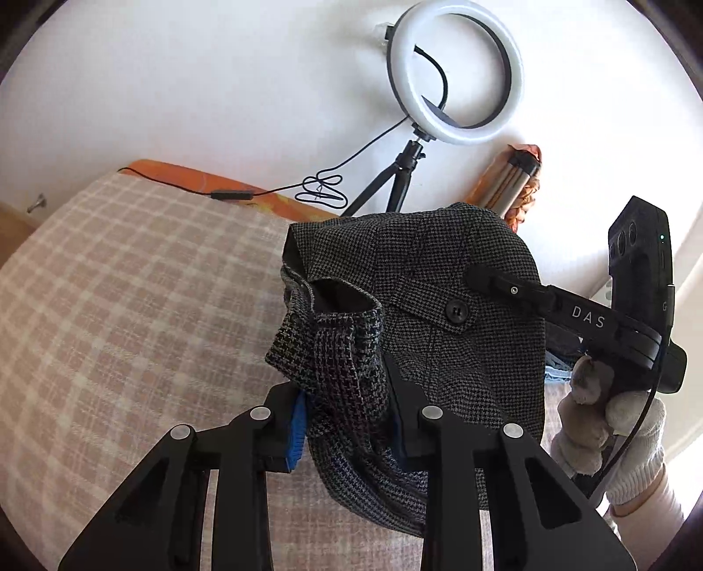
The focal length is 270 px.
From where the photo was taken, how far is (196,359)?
0.645 ft

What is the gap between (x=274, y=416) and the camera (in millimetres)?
78

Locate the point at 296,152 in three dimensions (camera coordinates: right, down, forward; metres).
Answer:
(-0.084, -0.232, 0.405)

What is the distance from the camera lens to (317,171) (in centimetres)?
42.9

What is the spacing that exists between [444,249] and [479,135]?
293mm

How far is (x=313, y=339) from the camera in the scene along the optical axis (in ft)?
0.30

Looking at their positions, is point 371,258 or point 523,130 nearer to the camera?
point 371,258

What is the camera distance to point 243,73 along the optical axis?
0.986ft

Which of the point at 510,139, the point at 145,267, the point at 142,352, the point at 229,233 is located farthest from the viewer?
the point at 510,139

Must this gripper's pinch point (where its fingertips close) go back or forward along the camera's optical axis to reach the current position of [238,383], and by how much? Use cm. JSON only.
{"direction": "forward", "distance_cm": 7.1}

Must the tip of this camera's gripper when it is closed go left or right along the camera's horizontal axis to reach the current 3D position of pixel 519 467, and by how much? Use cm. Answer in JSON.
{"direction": "right", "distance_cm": 4.6}

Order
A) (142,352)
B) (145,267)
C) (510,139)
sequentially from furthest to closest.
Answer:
(510,139), (145,267), (142,352)

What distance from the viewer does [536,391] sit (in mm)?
125

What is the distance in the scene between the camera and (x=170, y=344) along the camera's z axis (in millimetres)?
193

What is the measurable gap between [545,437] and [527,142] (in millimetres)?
522

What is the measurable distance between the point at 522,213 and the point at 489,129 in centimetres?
16.1

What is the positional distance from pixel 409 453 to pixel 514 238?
0.17m

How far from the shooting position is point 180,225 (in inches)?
11.52

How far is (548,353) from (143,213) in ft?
2.23

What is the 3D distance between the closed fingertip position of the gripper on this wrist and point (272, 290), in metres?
0.18

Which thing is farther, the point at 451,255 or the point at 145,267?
the point at 145,267

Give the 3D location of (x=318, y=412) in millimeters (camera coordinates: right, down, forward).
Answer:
(-10, 45, 93)

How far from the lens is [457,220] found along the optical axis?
183mm

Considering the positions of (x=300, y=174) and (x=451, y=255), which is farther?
(x=300, y=174)

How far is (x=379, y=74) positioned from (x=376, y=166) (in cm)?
16.4

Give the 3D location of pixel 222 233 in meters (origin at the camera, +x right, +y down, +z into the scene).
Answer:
(-0.158, -0.073, 0.314)

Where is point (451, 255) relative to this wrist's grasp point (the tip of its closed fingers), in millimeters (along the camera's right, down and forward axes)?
(75, -60, 52)
